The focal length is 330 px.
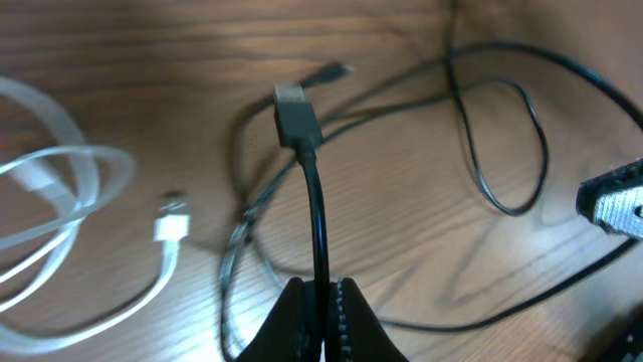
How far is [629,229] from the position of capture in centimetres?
13.9

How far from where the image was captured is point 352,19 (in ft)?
0.88

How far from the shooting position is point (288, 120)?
0.11m

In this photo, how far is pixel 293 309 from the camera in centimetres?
7.3

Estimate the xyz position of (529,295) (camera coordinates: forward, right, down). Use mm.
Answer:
(330, 210, 116)

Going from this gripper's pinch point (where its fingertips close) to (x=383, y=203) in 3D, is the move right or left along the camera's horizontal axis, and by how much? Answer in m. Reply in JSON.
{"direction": "right", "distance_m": 0.050}

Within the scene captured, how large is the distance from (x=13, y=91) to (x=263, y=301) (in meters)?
0.19

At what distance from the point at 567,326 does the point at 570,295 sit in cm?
3.3

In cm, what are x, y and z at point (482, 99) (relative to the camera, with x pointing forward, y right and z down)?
(32.1, 15.7, -8.2)

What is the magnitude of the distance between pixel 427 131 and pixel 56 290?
28.7 cm

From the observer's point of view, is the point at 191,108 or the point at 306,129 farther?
the point at 191,108

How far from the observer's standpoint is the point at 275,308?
0.07 meters

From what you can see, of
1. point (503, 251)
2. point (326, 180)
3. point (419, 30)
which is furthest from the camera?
point (503, 251)

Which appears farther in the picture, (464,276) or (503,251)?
(503,251)

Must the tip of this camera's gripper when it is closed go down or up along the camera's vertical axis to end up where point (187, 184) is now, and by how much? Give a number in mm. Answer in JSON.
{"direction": "up", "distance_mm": 32}

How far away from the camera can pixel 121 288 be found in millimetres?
194

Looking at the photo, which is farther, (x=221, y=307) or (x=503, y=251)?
(x=503, y=251)

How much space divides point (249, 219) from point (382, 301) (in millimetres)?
126

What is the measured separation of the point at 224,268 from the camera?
0.714 ft

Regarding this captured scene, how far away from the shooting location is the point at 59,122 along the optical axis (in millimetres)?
187

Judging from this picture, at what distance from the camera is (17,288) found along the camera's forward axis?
0.574ft

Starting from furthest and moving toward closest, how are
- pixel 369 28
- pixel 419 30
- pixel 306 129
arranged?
pixel 419 30 → pixel 369 28 → pixel 306 129

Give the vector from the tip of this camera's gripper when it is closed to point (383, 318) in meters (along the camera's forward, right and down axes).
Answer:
(0.167, 0.049, 0.076)

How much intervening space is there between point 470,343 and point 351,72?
0.26 meters

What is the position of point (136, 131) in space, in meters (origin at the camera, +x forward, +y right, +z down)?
(0.202, -0.117, -0.031)

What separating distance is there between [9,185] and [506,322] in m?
0.40

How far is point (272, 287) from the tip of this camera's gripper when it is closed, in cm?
14.4
